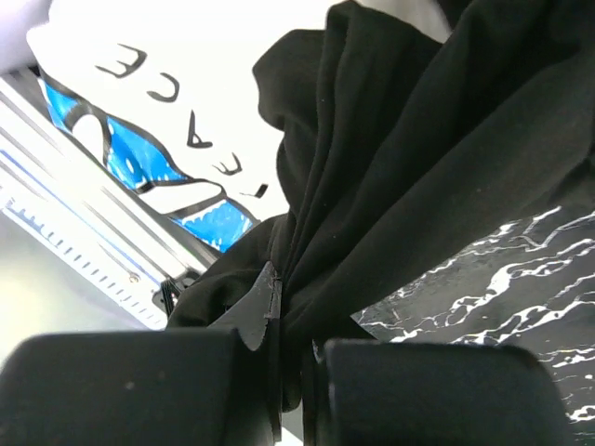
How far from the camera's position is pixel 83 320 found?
42.8 cm

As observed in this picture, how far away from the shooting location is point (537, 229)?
0.876ft

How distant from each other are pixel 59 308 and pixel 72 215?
15.7 centimetres

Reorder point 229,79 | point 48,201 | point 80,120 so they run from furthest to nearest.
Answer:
point 48,201 → point 80,120 → point 229,79

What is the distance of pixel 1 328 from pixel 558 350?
2.126 feet

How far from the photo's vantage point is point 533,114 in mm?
139

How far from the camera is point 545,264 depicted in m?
0.283

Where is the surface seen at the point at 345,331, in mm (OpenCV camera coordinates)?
(10, 23, 80)

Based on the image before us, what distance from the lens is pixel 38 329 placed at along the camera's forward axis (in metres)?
0.458

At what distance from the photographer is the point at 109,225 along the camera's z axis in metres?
0.334

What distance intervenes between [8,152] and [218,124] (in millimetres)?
210

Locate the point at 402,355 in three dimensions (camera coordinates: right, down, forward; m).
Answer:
(0.010, 0.012, 0.034)

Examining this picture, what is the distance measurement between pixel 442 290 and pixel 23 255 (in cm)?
42.3

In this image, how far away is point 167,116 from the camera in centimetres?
22.8

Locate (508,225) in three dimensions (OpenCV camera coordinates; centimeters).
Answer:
(15.6, -0.1, 26.9)

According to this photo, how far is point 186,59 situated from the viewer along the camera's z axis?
206 millimetres

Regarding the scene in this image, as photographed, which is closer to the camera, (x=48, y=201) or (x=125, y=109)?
(x=125, y=109)

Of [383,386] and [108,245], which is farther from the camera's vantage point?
[108,245]

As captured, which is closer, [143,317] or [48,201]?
[48,201]

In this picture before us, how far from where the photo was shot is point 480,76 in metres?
0.160

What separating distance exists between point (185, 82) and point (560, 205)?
264 millimetres

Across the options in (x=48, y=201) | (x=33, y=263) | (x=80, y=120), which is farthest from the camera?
(x=33, y=263)

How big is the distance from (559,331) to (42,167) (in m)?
0.475
